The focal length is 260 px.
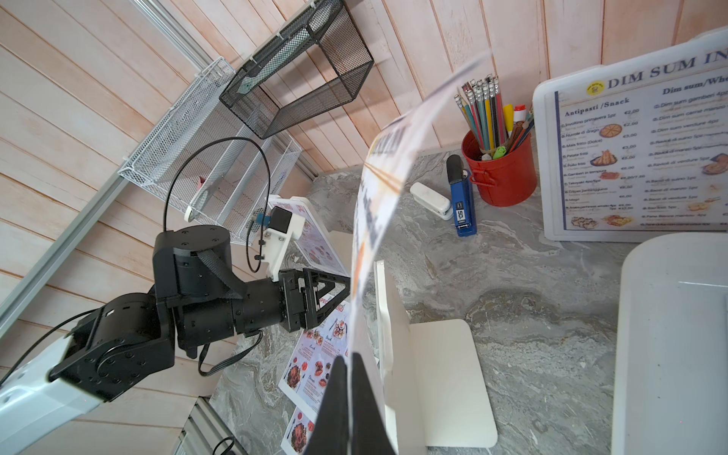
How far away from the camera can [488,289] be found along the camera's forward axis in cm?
41.0

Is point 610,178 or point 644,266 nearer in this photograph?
point 644,266

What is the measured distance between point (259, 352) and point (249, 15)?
2.472 ft

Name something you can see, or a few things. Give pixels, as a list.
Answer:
- blue-bordered Dim Sum Inn menu (374,221)
- empty white menu holder (394,338)

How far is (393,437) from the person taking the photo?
0.747 ft

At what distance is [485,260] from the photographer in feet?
1.432

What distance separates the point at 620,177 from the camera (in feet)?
0.983

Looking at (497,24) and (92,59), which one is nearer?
(497,24)

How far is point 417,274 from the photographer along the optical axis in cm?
50.3

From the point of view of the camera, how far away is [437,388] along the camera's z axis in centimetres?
38.3

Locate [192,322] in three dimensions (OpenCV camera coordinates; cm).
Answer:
(-16.6, 9.6, 26.9)

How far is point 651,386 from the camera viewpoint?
0.890 ft

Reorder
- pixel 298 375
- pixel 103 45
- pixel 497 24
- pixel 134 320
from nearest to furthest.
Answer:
pixel 134 320 < pixel 497 24 < pixel 298 375 < pixel 103 45

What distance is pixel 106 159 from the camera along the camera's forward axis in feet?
1.926

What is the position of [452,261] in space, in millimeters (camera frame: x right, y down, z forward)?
(191, 63, 472)

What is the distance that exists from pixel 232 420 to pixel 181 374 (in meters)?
0.193

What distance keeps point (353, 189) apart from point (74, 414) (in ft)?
2.171

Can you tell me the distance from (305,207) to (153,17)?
0.627m
